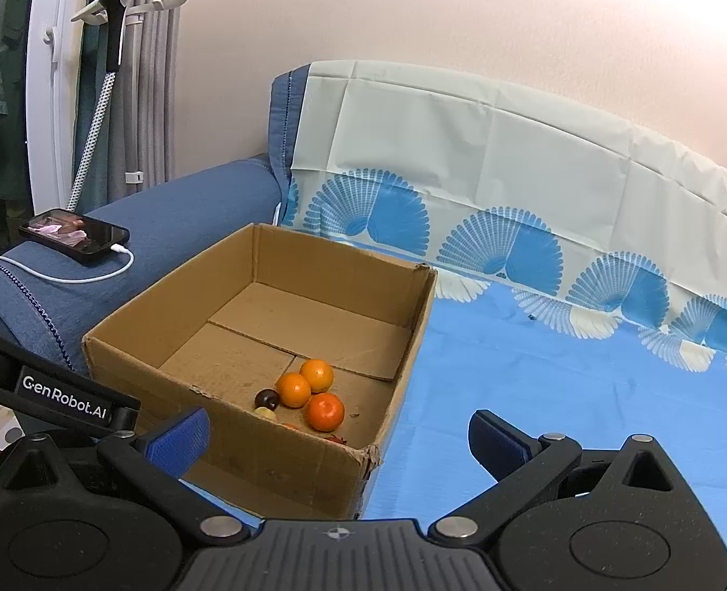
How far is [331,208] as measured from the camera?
82.4 centimetres

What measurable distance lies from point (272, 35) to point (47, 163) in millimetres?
741

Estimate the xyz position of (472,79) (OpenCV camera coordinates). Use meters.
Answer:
(0.230, -0.447, 0.724)

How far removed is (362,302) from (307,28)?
0.757m

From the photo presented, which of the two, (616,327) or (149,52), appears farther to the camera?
(149,52)

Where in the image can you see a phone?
(74, 233)

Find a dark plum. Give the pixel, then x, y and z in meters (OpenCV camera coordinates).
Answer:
(266, 400), at (-0.099, 0.107, 0.393)

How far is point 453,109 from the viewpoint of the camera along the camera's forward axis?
0.738m

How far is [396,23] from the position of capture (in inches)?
31.66

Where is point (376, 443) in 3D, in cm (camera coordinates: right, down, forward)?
(1.0, 10.1, 26.3)

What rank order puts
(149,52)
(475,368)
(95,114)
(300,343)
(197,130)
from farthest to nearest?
(197,130) > (149,52) > (95,114) > (475,368) > (300,343)

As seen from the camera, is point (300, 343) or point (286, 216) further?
point (286, 216)

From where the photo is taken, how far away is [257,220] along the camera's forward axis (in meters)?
0.718

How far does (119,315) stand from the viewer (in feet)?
1.125

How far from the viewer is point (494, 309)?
71.3 centimetres

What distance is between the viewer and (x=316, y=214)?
2.726ft

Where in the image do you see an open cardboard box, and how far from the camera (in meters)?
(237, 458), 0.291 meters

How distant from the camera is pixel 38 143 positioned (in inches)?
31.62

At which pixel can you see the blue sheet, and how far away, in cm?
(584,388), 55.1 cm

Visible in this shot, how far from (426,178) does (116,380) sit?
0.670 meters

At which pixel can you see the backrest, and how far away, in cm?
(478,142), 74.6 cm

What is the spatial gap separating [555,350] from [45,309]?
728 mm
